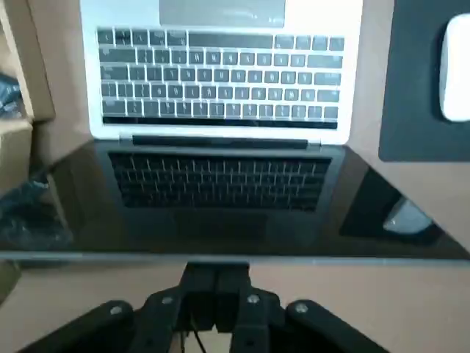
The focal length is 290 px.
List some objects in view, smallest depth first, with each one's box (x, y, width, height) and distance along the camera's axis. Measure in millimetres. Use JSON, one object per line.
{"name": "cardboard box", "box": [0, 0, 55, 120], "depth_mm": 287}
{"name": "silver laptop", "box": [80, 0, 282, 145], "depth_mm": 320}
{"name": "black mouse pad", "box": [379, 0, 91, 162], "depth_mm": 342}

